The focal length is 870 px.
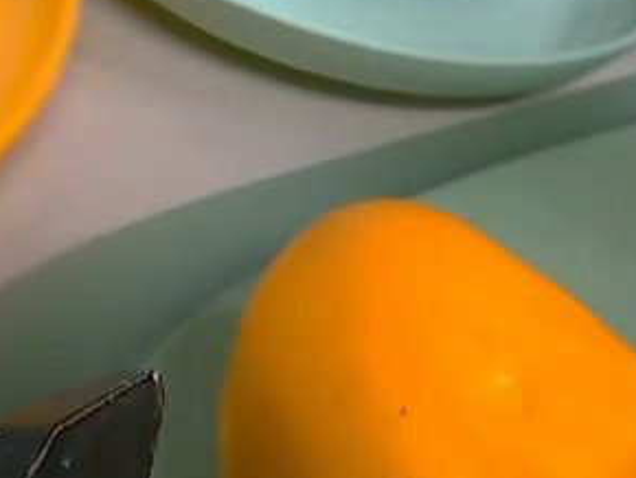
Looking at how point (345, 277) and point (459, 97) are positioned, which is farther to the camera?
point (459, 97)

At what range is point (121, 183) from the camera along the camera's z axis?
0.177 m

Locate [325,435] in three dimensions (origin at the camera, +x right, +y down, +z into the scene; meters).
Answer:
(0.001, 0.021, 0.092)

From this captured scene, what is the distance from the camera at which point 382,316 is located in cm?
9.7

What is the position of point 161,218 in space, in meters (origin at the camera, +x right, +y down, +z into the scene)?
(-0.030, -0.004, 0.171)

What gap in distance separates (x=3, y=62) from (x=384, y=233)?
109 mm

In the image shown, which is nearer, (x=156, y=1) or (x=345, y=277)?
(x=345, y=277)

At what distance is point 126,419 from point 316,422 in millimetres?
20

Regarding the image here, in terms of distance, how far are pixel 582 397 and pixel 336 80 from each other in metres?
0.137

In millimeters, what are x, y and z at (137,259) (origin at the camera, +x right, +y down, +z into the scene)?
(-33, 4, 162)

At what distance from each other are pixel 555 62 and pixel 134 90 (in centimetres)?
9.7

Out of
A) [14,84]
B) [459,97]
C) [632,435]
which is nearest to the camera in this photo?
[632,435]

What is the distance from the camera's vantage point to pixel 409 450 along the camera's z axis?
8.6 centimetres

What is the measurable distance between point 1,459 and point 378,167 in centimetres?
13.5

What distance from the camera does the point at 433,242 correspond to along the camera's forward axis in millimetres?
108

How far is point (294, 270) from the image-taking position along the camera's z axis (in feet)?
0.359

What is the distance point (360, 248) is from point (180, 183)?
0.081m

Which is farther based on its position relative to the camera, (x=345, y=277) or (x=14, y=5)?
(x=14, y=5)

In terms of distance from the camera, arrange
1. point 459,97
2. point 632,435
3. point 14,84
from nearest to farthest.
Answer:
point 632,435 → point 14,84 → point 459,97

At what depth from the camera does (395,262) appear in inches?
4.10

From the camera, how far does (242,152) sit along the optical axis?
7.51 inches

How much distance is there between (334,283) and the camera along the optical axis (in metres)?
0.103

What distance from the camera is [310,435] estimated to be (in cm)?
9.3
